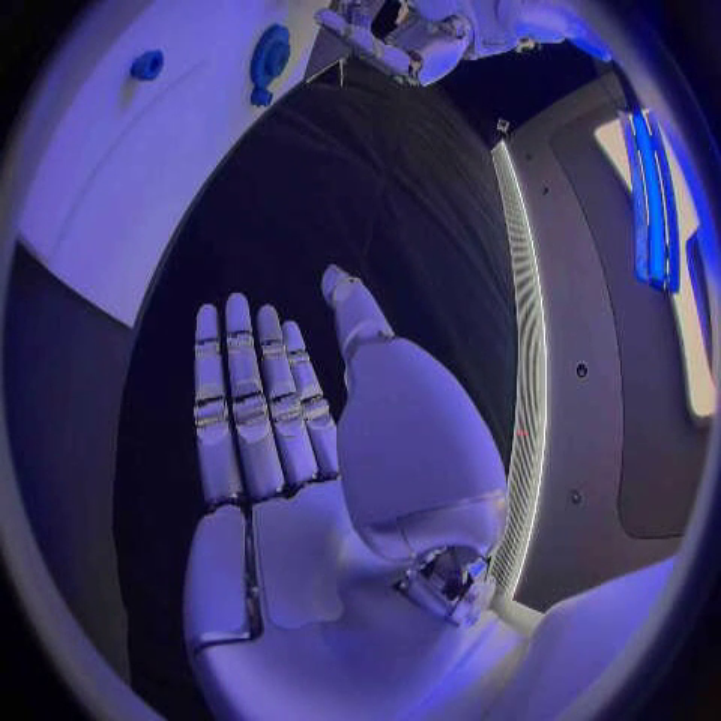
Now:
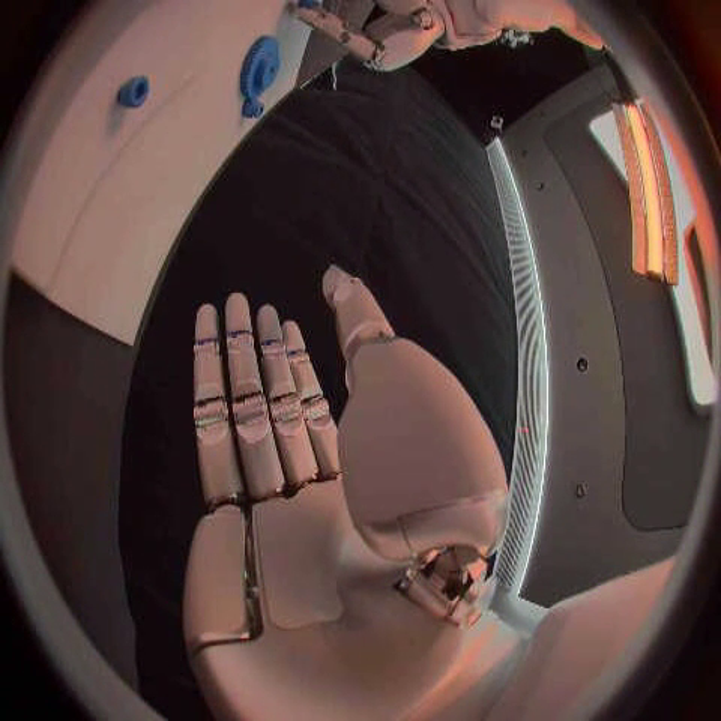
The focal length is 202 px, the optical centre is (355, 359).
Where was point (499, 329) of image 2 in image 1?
[500, 331]
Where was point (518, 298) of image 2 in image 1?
[519, 300]
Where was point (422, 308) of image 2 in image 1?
[424, 308]
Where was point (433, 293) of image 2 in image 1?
[435, 293]
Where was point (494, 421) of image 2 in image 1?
[494, 422]
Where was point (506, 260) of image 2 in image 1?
[508, 262]
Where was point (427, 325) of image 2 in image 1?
[428, 324]
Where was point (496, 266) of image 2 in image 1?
[498, 267]
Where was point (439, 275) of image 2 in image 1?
[441, 275]
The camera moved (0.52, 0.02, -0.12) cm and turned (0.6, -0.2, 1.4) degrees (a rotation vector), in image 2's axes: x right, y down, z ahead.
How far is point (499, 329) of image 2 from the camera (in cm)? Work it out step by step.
In image 1: (500, 331)
Lens distortion: too large to triangulate
Depth by eye ~ 117.2 cm
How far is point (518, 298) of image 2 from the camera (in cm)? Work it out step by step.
In image 1: (519, 300)
Lens distortion: too large to triangulate
Depth by eye ~ 138.8 cm
